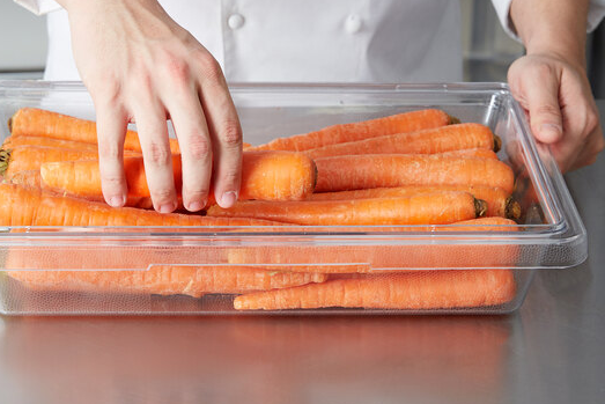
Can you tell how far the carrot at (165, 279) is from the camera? 0.987m
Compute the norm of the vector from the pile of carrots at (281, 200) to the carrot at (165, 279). 0.114m
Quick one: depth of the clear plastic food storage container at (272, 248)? 0.960m
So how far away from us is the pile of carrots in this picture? 1.046m
